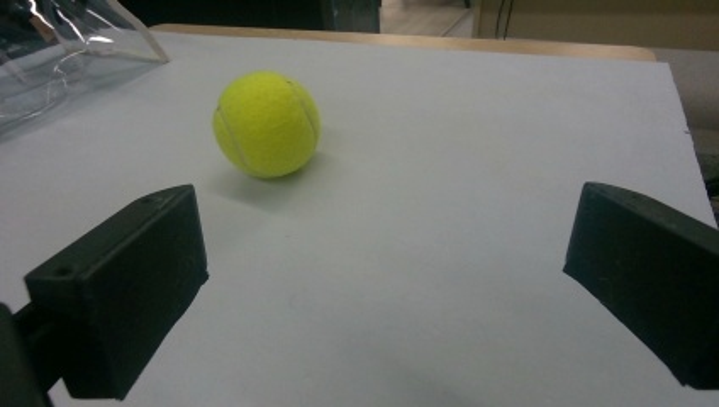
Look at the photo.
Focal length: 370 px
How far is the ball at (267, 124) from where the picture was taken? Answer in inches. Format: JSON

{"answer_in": 8.2}

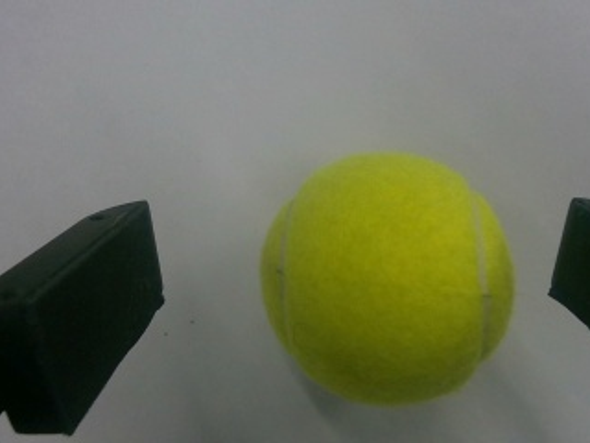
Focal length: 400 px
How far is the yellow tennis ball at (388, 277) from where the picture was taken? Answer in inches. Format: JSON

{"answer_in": 3.1}

